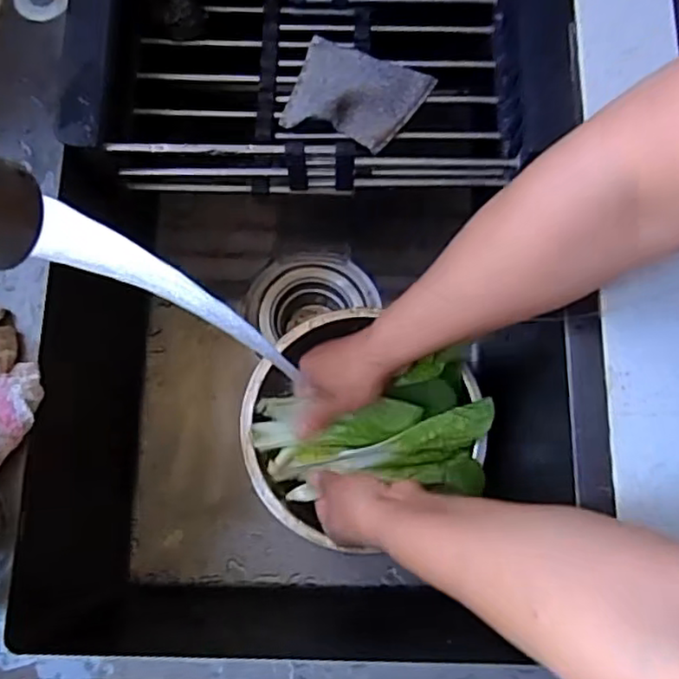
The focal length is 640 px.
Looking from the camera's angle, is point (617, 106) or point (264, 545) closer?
point (617, 106)

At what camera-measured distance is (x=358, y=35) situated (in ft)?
1.945

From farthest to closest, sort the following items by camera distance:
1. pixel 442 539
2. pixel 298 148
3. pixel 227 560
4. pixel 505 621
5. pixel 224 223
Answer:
pixel 224 223, pixel 227 560, pixel 298 148, pixel 442 539, pixel 505 621

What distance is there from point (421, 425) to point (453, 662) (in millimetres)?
201

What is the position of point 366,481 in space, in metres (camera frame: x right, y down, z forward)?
(0.021, 0.112, 0.502)

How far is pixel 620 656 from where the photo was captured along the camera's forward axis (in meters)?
0.302

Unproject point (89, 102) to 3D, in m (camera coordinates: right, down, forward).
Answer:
(-0.186, -0.176, 0.475)

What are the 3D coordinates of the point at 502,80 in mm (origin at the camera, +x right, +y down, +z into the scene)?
(143, -227, 571)

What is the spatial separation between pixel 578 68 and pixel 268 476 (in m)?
0.413

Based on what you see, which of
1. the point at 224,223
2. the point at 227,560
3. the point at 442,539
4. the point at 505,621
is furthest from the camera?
the point at 224,223

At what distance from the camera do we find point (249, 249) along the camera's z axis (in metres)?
0.806

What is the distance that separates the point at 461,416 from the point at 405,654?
0.211 metres

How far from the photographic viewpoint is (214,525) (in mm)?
605

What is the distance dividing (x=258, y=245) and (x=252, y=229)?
2.1 cm

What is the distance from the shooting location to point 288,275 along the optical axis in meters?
0.669

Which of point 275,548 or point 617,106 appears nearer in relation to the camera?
point 617,106

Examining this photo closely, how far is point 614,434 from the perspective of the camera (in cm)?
42.7

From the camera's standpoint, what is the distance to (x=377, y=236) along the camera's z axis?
0.826 meters

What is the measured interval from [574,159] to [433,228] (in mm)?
470

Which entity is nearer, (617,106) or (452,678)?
(617,106)

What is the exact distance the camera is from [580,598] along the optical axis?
32.7 centimetres

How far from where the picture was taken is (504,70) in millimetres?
566

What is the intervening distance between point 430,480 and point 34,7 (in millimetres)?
502
